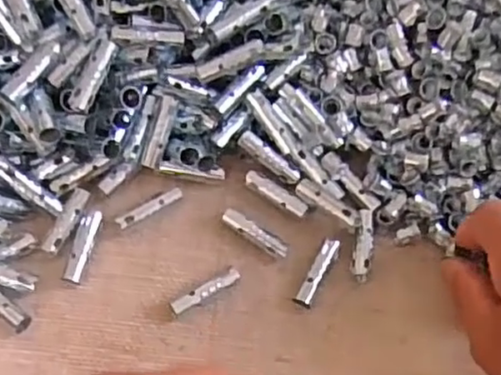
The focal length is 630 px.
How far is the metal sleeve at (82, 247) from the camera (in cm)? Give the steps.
Opposite edges: (95, 210), (69, 283)
True size ≈ 4.0 cm
Size in pixels = √((95 − 69)² + (283 − 210)²) = 77 px
Distance = focal length × true size ÷ size in pixels = 630 × 4.0 ÷ 77 = 32.7 cm
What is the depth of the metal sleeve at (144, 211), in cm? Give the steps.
Opposite edges: (117, 225), (181, 190)
True size ≈ 3.8 cm
Size in pixels = √((181 − 117)² + (225 − 190)²) = 73 px
Distance = focal length × true size ÷ size in pixels = 630 × 3.8 ÷ 73 = 32.8 cm
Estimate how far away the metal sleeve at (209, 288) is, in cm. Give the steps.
Opposite edges: (171, 311), (239, 272)
True size ≈ 3.9 cm
Size in pixels = √((239 − 171)² + (311 − 272)²) = 78 px
Distance = focal length × true size ÷ size in pixels = 630 × 3.9 ÷ 78 = 31.5 cm
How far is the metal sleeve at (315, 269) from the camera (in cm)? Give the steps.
Opposite edges: (336, 239), (301, 306)
True size ≈ 3.9 cm
Size in pixels = √((336 − 301)² + (306 − 239)²) = 76 px
Distance = focal length × true size ÷ size in pixels = 630 × 3.9 ÷ 76 = 32.3 cm
